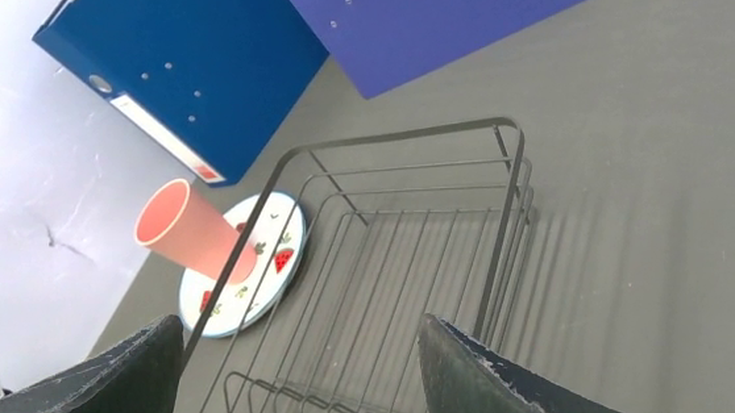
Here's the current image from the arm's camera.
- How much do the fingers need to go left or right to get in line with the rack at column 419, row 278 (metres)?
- right: 0.104 m
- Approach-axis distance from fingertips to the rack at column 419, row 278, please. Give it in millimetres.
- 214 mm
